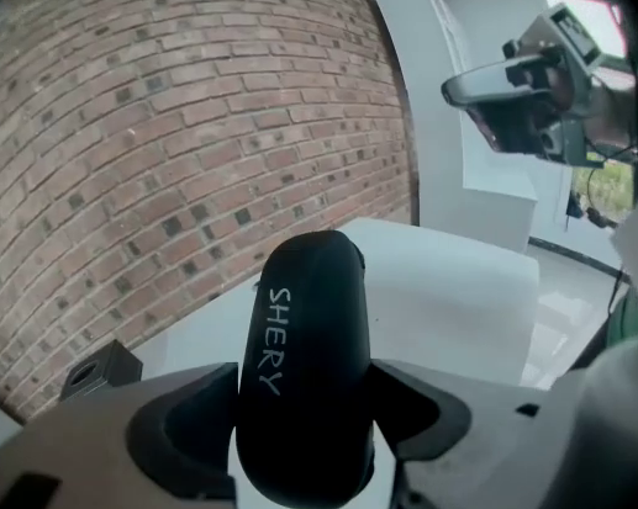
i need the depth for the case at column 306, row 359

84 mm.

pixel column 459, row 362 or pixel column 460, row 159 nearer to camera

Pixel column 459, row 362.

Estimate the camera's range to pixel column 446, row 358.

218 mm.

